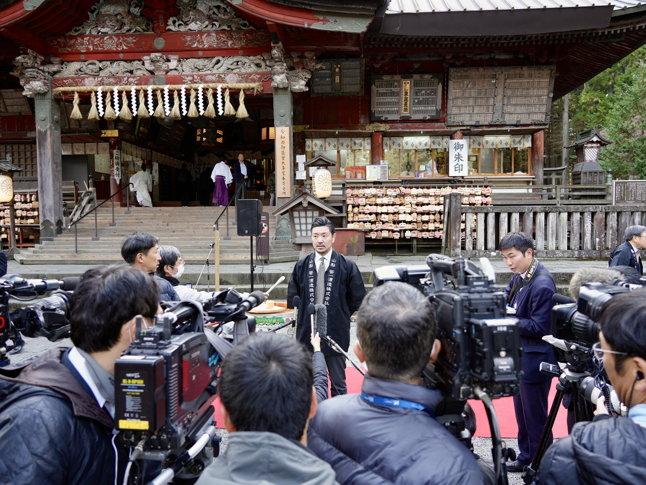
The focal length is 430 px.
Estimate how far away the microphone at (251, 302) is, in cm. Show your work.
Opposite edges: (239, 309), (264, 293)
True size across the view ≈ 15.7 cm
Size in pixels = √((264 − 239)² + (309 − 293)²) = 30 px
Distance = focal length × true size ÷ size in pixels = 430 × 15.7 ÷ 30 = 225.0 cm
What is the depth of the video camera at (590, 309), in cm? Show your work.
Opposite edges: (552, 333), (640, 285)
True size across the view ≈ 43.4 cm
Size in pixels = √((640 − 552)² + (333 − 285)²) = 100 px
Distance = focal length × true size ÷ size in pixels = 430 × 43.4 ÷ 100 = 186.6 cm
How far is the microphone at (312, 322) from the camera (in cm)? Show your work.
Opposite edges: (311, 303), (312, 336)
True size across the view ≈ 27.3 cm
Size in pixels = √((312 − 311)² + (336 − 303)²) = 33 px
Distance = focal length × true size ÷ size in pixels = 430 × 27.3 ÷ 33 = 355.7 cm
